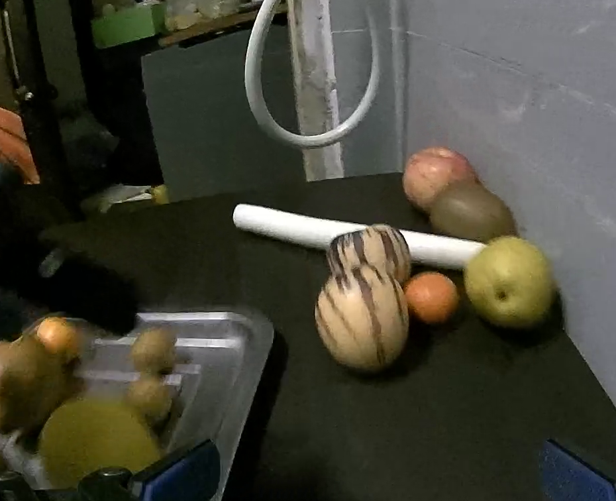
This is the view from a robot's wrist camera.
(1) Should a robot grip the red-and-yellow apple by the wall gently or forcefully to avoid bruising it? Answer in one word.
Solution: Gently
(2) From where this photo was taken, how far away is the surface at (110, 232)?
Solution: 0.491 metres
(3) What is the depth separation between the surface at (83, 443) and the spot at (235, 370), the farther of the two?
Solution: 0.092 metres
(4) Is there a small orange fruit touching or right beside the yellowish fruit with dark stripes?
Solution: Yes, there is
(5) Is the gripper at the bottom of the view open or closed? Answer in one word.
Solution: Open
